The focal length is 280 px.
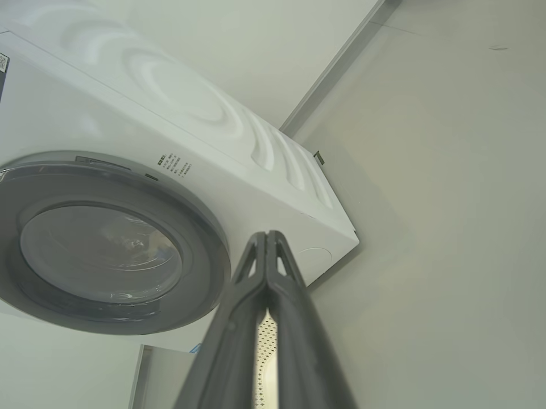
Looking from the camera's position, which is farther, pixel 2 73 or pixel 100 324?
pixel 100 324

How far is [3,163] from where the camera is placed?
32.0 cm

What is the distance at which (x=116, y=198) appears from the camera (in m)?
0.351

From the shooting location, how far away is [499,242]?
0.368 metres

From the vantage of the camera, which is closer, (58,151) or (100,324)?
(58,151)

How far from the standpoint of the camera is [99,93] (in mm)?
309

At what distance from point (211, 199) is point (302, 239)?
170 mm

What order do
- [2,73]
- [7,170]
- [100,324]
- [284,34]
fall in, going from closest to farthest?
[2,73], [7,170], [100,324], [284,34]

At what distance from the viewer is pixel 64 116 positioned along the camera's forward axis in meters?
0.305

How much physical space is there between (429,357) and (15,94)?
58.9 centimetres

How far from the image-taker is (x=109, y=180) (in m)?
0.332

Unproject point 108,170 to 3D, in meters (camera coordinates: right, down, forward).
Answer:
(-0.195, -0.041, 0.330)

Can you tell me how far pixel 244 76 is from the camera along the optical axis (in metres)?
0.873

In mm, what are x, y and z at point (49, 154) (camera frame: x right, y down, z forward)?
(-261, -58, 320)

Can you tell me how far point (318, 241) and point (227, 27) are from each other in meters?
0.670

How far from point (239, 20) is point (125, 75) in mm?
544

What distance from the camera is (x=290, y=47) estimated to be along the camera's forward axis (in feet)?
2.744

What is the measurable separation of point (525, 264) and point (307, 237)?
0.943ft

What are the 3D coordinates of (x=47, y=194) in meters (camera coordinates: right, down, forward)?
(-0.273, -0.012, 0.333)

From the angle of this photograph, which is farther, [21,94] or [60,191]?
[60,191]

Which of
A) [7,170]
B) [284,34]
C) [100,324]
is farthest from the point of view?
[284,34]

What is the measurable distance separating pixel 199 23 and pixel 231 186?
2.051 ft

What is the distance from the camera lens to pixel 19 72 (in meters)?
0.273
